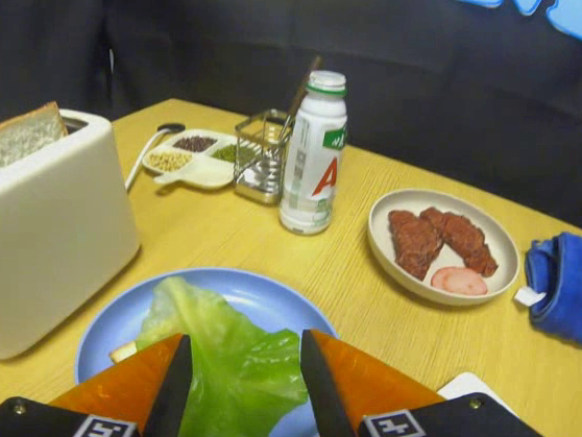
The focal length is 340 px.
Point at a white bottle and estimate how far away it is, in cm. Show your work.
Pixel: (316, 142)
Endpoints: (287, 147), (340, 157)
Apparent size = √((340 - 287)² + (157 - 147)²) = 54 px
Real size ≈ 5.5 cm
Distance = focal length · real size / apparent size = 340 · 5.5 / 54 = 34.6 cm
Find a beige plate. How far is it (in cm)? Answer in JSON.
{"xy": [409, 199], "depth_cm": 42.4}
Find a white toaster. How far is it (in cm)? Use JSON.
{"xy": [6, 249], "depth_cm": 18.2}
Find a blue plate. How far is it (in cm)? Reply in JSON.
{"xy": [274, 307], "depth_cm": 27.1}
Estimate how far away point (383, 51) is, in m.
0.516
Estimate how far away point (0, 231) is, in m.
0.175
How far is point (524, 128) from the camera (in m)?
0.442
